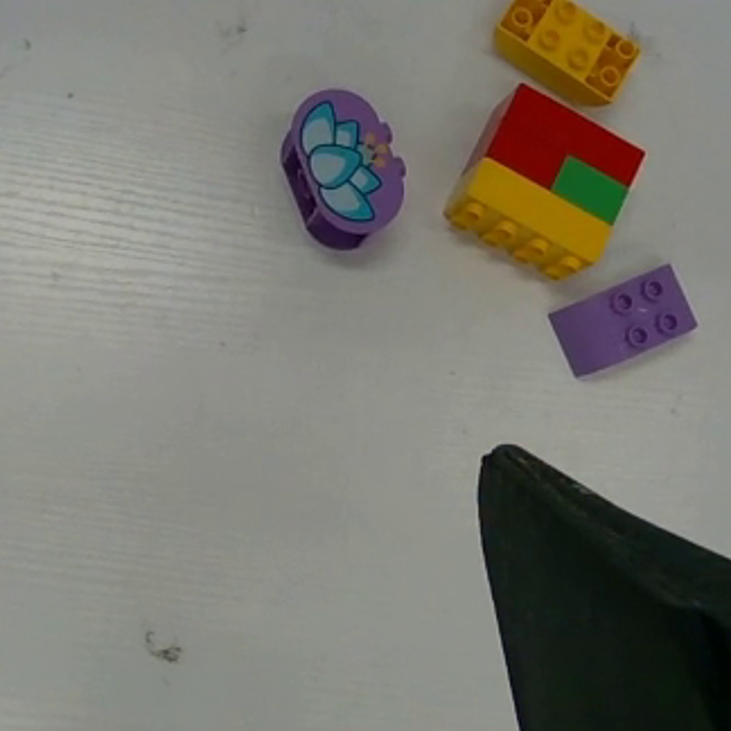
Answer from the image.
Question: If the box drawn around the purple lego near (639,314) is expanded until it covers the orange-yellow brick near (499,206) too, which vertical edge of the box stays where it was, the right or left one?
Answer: right

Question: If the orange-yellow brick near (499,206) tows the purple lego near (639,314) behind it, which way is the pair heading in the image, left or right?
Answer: left

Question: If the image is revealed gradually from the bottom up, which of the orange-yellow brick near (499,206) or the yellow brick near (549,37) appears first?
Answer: the orange-yellow brick

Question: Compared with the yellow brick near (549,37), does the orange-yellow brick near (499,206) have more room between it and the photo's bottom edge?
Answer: no

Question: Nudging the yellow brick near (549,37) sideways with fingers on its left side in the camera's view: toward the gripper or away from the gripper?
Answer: away from the gripper

